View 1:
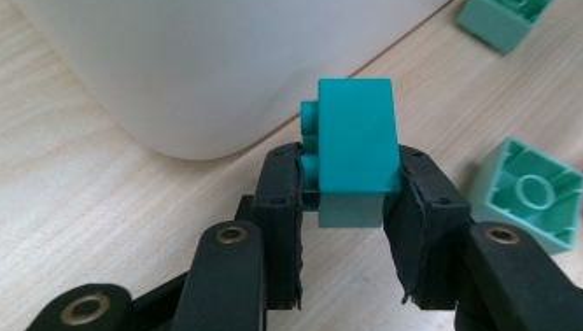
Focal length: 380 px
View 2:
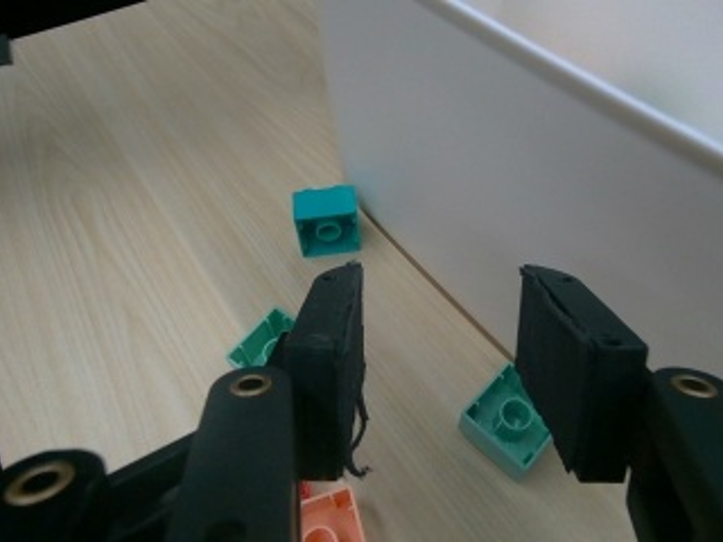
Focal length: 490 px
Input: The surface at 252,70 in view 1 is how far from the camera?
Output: I'd say 10.6 cm.
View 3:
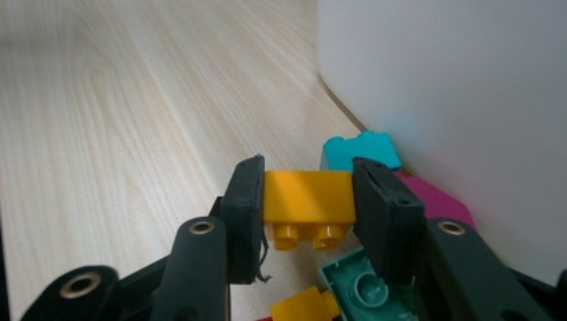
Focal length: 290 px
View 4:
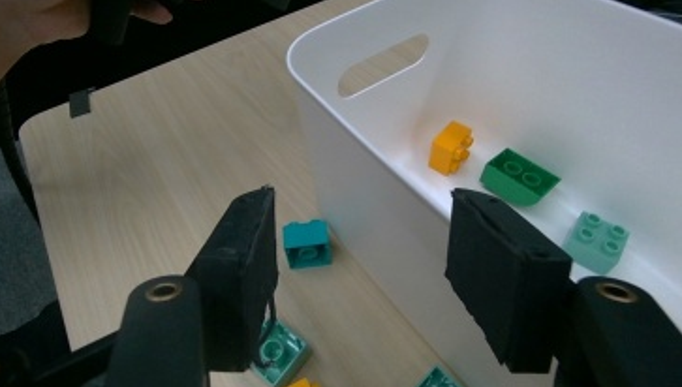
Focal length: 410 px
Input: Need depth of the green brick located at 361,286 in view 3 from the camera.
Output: Approximately 12.0 cm.
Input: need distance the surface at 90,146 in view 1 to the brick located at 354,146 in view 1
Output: Approximately 11.4 cm.
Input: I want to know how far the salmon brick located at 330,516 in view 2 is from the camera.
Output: Somewhere near 17.8 cm.
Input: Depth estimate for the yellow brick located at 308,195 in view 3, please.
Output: I'd say 9.3 cm.
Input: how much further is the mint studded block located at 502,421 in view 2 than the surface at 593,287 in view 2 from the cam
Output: Roughly 5.0 cm.
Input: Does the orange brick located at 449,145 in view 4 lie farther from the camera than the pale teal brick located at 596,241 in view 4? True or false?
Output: True.
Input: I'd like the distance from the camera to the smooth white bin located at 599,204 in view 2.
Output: It's roughly 12.3 cm from the lens.
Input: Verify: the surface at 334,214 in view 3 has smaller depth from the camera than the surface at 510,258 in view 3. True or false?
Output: True.
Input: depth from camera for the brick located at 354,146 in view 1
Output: Approximately 8.1 cm.
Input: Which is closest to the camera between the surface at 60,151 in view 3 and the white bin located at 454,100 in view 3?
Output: The nearer one is the white bin located at 454,100 in view 3.
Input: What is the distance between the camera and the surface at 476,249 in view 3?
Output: Around 6.0 cm.
